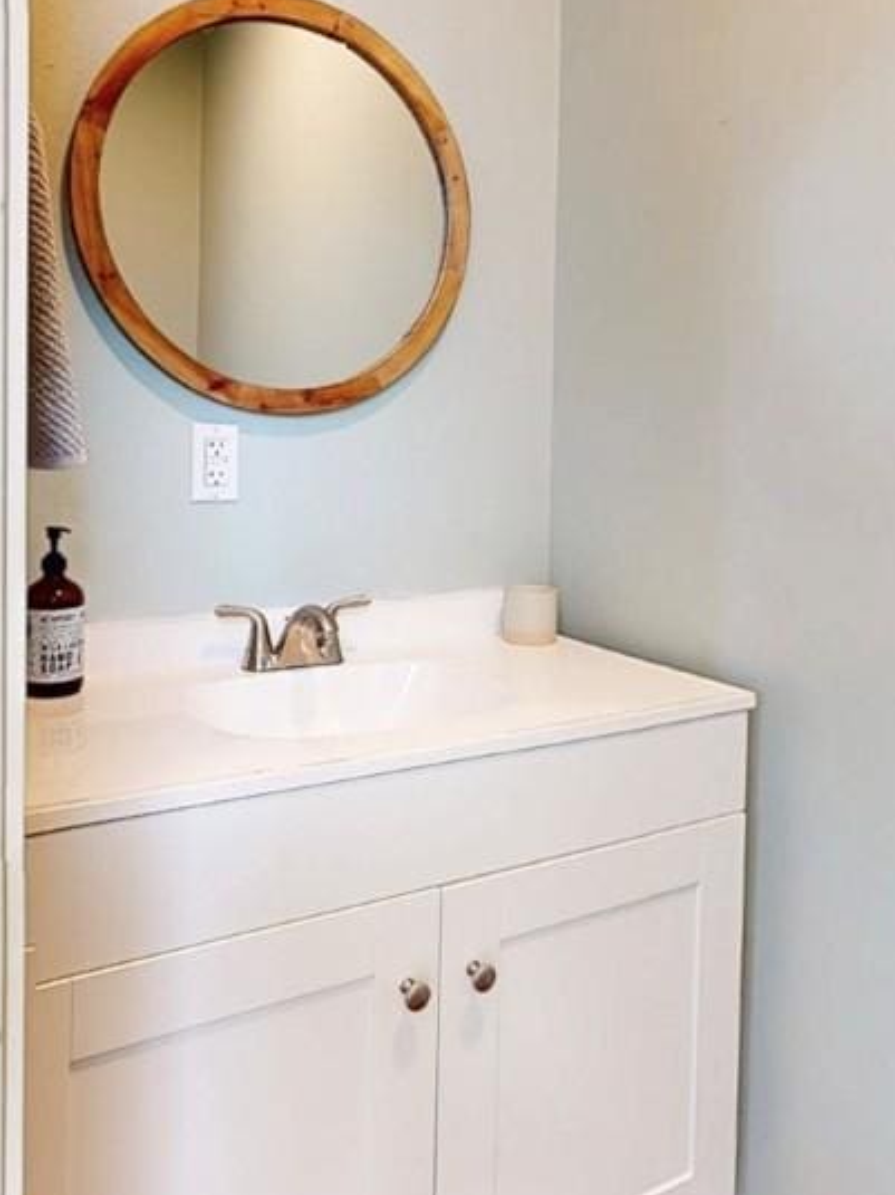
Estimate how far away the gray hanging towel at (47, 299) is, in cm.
139.2
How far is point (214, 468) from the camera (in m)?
1.760
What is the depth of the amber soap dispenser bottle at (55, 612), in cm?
153.0
